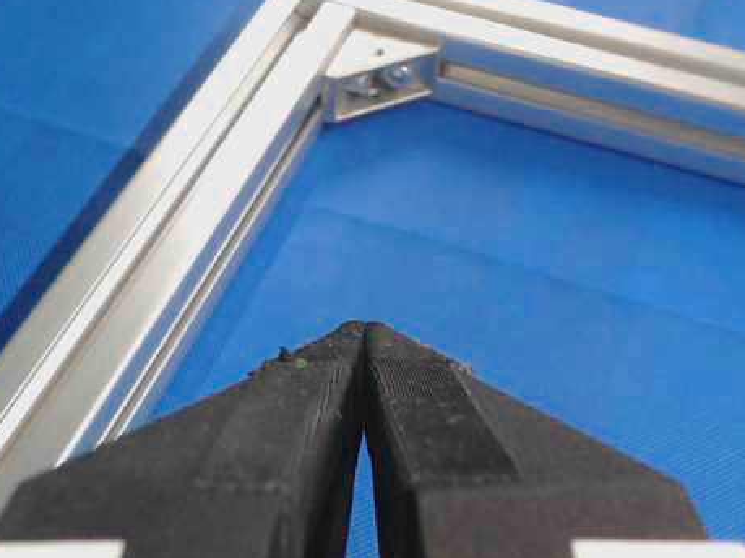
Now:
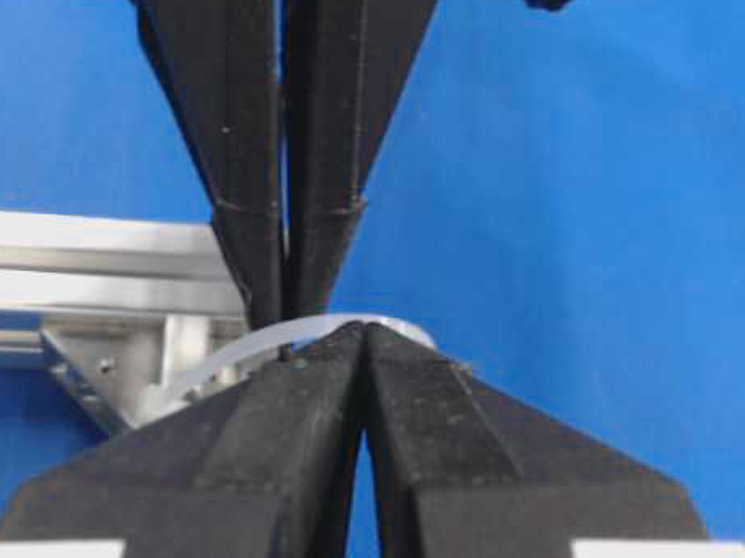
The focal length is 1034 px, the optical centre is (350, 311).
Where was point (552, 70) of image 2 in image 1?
out of view
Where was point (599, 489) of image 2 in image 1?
on the gripper
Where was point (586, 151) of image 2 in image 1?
out of view
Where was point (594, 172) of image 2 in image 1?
out of view
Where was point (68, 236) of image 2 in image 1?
out of view
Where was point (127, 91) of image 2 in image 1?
out of view
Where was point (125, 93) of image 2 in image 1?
out of view
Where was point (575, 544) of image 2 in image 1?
on the gripper
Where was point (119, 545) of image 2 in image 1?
on the gripper
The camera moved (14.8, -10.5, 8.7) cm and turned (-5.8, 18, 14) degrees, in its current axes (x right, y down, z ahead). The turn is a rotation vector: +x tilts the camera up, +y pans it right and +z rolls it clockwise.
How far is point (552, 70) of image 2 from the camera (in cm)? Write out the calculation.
In image 1: out of view, so can't triangulate
Depth ~ 36.9 cm
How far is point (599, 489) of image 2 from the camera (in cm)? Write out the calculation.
In image 1: it moves with the camera, so can't triangulate
Depth ~ 7.4 cm
